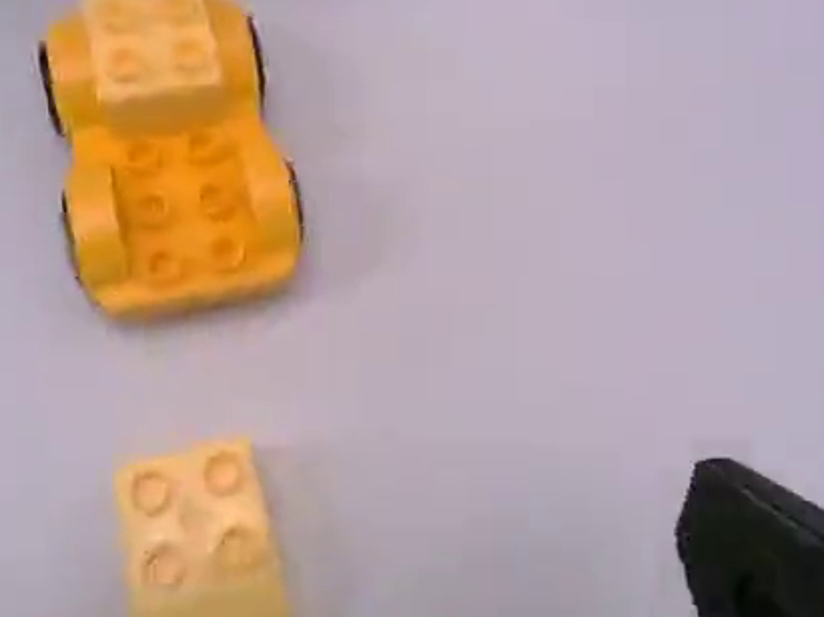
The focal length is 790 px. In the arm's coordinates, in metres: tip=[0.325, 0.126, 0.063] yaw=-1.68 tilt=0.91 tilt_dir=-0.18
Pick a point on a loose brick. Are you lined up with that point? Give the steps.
Loose brick: pixel (199, 559)
Spot straight below the gripper: (281, 553)
Error right in the picture ≈ -0.018 m
Error up in the picture ≈ -0.002 m
Picture right, in the arm's axes = (cos(yaw), sin(yaw)) = (cos(-1.68), sin(-1.68)) = (-0.109, -0.994)
Picture up, in the arm's axes = (-sin(yaw), cos(yaw)) = (0.994, -0.109)
Move = error right · picture right + error up · picture up = -0.018 · (-0.109, -0.994) + (-0.002) · (0.994, -0.109) = (0.000, 0.018) m
New position = tip + move = (0.325, 0.126) + (0.000, 0.018) = (0.325, 0.144) m
Distance to move = √(0.000² + 0.018²) = 0.018 m
Lined up (within 0.02 m)? 0.018 < 0.02, so yes
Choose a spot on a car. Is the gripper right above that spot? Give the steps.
Car: pixel (183, 215)
Spot straight below the gripper: (281, 553)
Error right in the picture ≈ -0.026 m
Error up in the picture ≈ 0.079 m
Picture right, in the arm's axes = (cos(yaw), sin(yaw)) = (cos(-1.68), sin(-1.68)) = (-0.109, -0.994)
Picture up, in the arm's axes = (-sin(yaw), cos(yaw)) = (0.994, -0.109)
Move = error right · picture right + error up · picture up = -0.026 · (-0.109, -0.994) + 0.079 · (0.994, -0.109) = (0.081, 0.017) m
New position = tip + move = (0.325, 0.126) + (0.081, 0.017) = (0.406, 0.143) m
Distance to move = √(0.081² + 0.017²) = 0.083 m
Lined up (within 0.02 m)? 0.083 ≥ 0.02, so no
